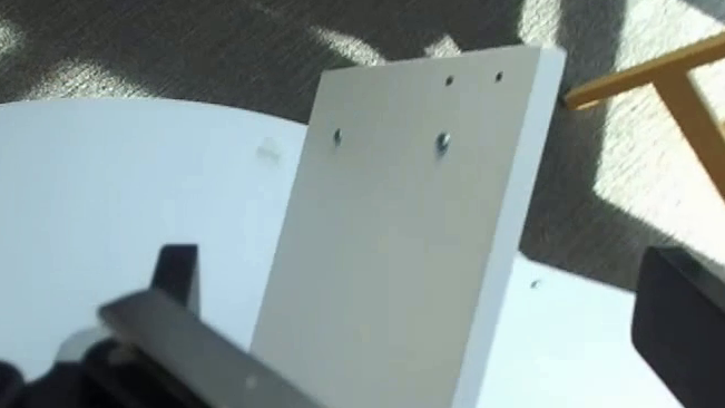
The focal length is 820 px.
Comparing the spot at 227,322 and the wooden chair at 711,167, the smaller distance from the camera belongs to the spot at 227,322.
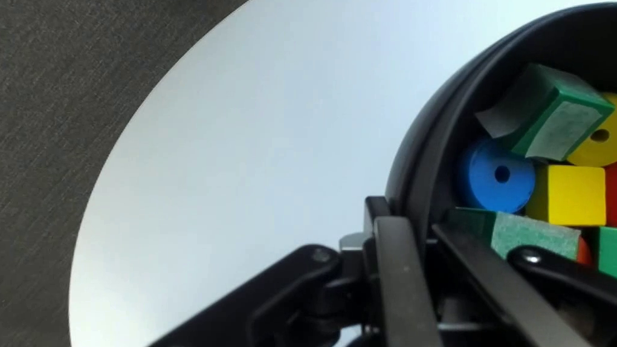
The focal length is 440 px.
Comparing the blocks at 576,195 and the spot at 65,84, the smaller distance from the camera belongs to the blocks at 576,195.
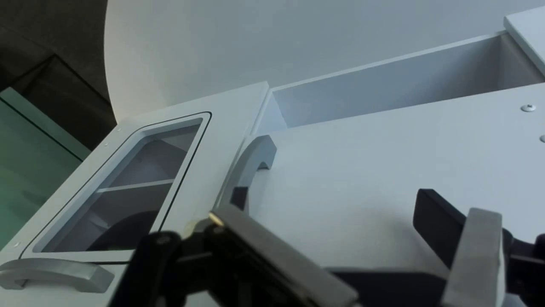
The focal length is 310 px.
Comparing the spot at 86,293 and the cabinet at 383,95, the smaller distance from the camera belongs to the spot at 86,293.
